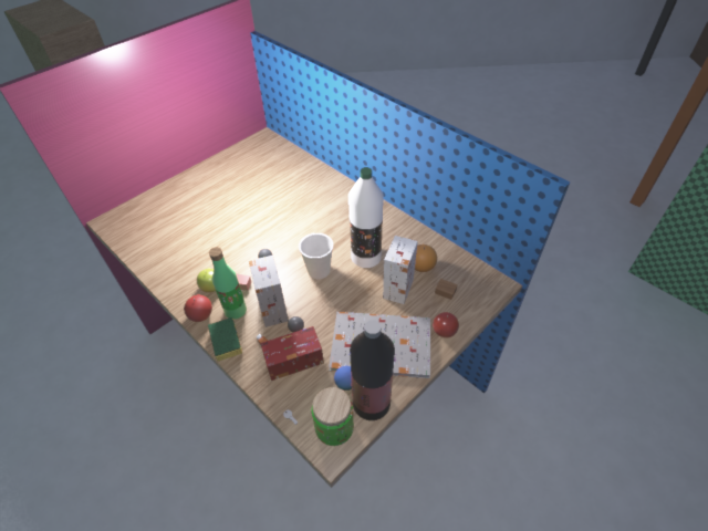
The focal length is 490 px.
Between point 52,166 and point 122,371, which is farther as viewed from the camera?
point 122,371

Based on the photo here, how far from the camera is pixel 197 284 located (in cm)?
131.9

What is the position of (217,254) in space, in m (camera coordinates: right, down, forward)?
(-0.315, -0.024, 1.125)

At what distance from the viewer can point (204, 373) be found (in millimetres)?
1892

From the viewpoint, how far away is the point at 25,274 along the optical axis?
88.30 inches

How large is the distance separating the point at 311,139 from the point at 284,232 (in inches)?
15.66

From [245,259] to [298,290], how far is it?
202mm

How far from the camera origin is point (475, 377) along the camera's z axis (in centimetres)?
179.6

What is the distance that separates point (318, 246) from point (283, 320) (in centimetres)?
23.6

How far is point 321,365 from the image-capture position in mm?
1192

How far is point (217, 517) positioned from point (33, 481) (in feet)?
2.129

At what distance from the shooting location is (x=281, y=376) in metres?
1.168

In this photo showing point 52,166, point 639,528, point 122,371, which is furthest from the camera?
point 122,371

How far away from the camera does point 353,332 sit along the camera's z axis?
1234mm

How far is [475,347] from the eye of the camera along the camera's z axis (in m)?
1.685

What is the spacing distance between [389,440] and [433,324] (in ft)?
2.205

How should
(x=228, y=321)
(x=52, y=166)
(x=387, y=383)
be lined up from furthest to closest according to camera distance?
(x=52, y=166), (x=228, y=321), (x=387, y=383)

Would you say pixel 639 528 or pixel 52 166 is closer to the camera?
pixel 52 166

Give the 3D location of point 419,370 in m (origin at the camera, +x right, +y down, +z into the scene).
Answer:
(0.156, 0.248, 1.161)

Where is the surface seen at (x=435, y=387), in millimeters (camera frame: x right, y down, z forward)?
(305, 459, 1833)

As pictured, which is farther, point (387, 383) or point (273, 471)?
point (273, 471)

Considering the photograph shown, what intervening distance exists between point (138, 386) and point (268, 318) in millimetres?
923

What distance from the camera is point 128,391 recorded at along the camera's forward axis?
6.068 ft
